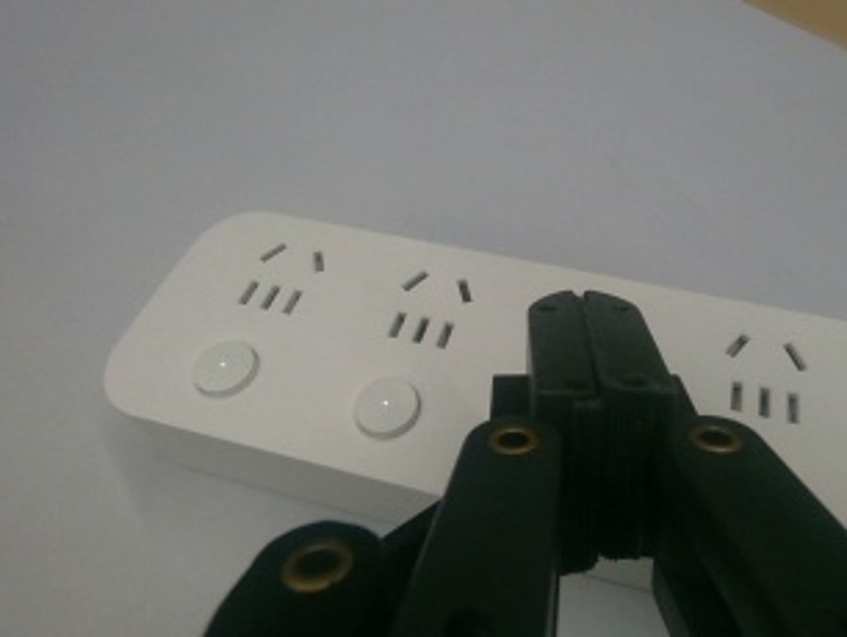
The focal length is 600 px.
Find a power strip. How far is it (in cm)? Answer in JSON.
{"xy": [316, 344], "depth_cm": 14.9}
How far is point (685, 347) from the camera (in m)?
0.147
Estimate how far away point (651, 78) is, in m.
0.268
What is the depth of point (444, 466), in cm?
13.0
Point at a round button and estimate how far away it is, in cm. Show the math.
Pixel: (228, 361)
Opposite edges: (195, 368), (258, 368)
Span in the image = 258 - 195 = 63 px
Physical span ~ 1.6 cm
Depth = focal length * physical span / span in the image = 600 * 1.6 / 63 = 15.2 cm
